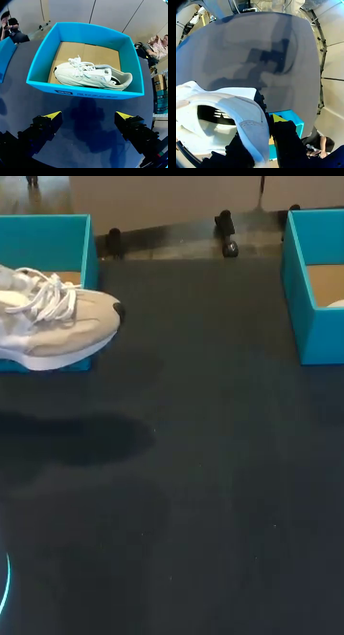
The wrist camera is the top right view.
Tell me how far into the scene pixel (264, 22) sits, measured from the camera. Tell me briefly.
12.8 in, roughly.
hey which is further back, pixel (307, 107) or pixel (228, 43)
Tell me briefly.
Pixel (307, 107), I'd say.
Could you estimate how far pixel (215, 89) is from the camera? Answer in a sentence.
Pixel (215, 89) sits about 14.2 in away.
How far is pixel (215, 89) away from pixel (307, 107)? Tell me briefly.
Close to 22.5 in.
What's the z-distance of pixel (271, 83) from the camera? Answer in a sentence.
That's 14.5 in.
What's the camera depth reading for pixel (255, 45)? Tell me briefly.
Somewhere near 13.5 in.
Measure how far pixel (255, 45) and pixel (228, 43) are from each other. Tell me briefly.
Just about 5.9 in.
distance pixel (264, 22) and pixel (271, 83)
Tell me briefly.
~14.5 in
